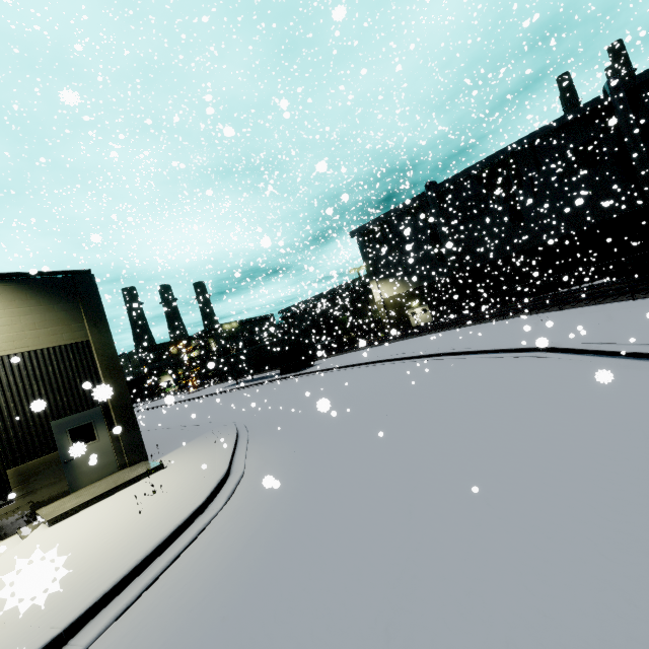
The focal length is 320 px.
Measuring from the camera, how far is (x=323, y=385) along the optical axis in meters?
19.8

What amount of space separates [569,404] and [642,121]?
984cm

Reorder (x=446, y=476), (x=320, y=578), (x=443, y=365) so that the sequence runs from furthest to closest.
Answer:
(x=443, y=365) → (x=446, y=476) → (x=320, y=578)

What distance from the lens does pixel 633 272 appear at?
23.4 m

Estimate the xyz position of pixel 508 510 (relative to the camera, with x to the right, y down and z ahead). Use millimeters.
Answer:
(2535, 2563, 4469)

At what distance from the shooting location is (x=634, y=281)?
67.7 ft

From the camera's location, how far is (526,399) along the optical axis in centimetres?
810

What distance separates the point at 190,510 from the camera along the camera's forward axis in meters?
7.02

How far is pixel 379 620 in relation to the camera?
3455mm

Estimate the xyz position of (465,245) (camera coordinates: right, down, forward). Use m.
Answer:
(16.85, -9.36, 38.66)

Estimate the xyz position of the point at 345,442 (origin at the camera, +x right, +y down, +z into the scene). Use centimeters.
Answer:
(58, 329, 903)

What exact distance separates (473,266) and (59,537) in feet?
134

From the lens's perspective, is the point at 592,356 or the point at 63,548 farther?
the point at 592,356

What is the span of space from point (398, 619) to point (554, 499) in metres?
2.66

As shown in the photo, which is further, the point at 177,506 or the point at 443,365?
the point at 443,365

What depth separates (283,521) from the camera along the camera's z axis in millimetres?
5973

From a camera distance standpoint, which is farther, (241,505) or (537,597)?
(241,505)

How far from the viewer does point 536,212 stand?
3384cm

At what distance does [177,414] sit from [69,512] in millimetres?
21415

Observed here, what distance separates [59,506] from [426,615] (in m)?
11.4

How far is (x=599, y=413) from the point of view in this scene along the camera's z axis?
6.31m

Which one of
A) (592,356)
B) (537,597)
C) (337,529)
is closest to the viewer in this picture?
(537,597)

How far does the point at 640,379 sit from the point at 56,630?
452 inches
